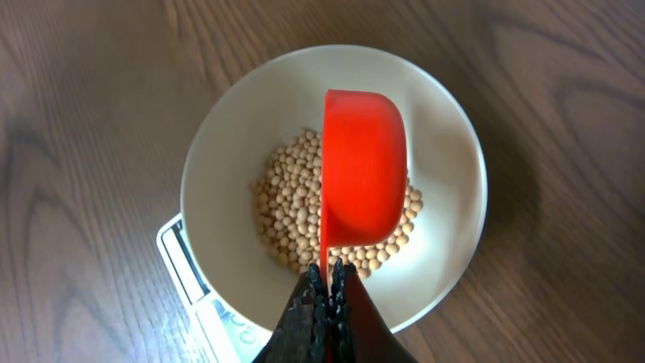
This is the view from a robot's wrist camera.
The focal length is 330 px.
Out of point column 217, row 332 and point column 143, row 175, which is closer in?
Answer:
The closer one is point column 217, row 332.
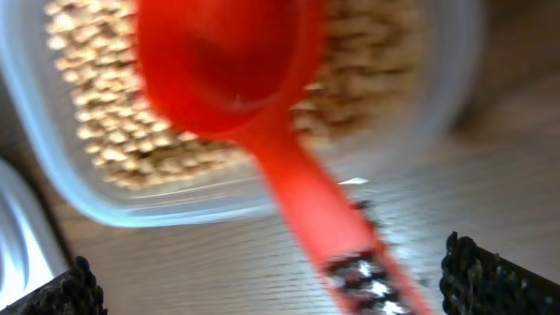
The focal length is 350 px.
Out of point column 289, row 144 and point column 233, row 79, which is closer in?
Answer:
The closer one is point column 289, row 144.
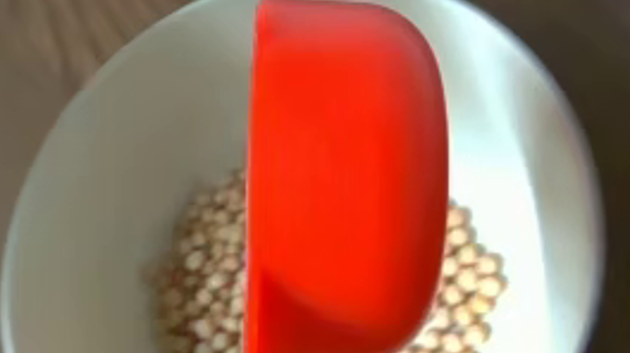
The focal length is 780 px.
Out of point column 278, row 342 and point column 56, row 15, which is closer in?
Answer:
The closer one is point column 278, row 342.
